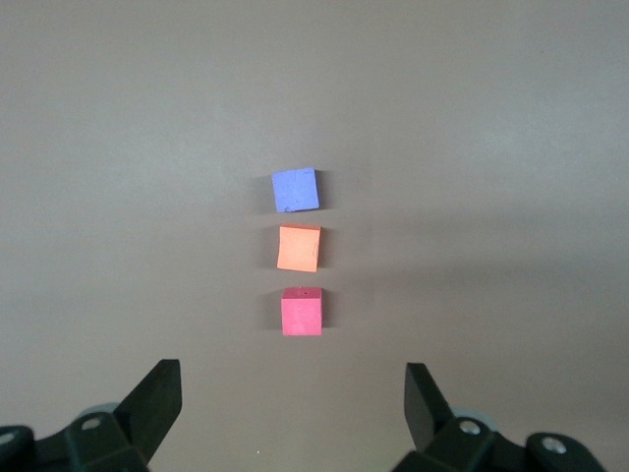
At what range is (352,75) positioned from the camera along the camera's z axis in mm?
586

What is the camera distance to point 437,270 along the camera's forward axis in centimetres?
62.5

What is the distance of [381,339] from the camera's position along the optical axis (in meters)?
0.644

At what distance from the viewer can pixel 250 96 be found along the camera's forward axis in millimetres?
594

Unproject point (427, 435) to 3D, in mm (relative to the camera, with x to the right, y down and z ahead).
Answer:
(35, 62, 121)

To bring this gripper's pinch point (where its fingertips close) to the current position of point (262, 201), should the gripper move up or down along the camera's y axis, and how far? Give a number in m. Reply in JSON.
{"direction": "up", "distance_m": 0.126}

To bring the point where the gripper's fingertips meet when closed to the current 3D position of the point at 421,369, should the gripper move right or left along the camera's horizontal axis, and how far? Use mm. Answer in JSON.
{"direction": "right", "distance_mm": 50}

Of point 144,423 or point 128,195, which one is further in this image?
point 128,195

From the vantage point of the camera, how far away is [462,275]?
62.5 centimetres

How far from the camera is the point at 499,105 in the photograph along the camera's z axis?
586 millimetres

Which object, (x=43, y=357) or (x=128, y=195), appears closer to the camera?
(x=128, y=195)

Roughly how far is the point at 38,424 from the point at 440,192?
81.5 cm

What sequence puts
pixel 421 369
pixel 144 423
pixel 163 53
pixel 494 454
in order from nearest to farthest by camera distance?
pixel 494 454
pixel 144 423
pixel 421 369
pixel 163 53

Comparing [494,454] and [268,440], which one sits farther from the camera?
[268,440]

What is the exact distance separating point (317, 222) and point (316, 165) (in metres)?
0.091

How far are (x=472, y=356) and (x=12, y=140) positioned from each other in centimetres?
83.9

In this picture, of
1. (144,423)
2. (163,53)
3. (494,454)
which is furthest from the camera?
(163,53)

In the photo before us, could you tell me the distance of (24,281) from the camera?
0.646 meters

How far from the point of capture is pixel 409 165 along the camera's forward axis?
1.977 ft

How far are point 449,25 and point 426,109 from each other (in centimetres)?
12.8

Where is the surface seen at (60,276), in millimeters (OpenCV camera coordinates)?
(-438, 62, 644)

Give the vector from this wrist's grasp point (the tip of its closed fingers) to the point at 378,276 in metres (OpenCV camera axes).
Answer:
(0.111, -0.002, 0.465)

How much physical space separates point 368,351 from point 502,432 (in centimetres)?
28.0

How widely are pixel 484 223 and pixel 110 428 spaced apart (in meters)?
0.609

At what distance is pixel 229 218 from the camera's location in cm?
62.3

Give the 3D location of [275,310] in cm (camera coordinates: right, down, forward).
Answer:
(-7.1, 11.8, 64.3)

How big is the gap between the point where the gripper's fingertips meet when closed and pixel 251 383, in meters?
0.543
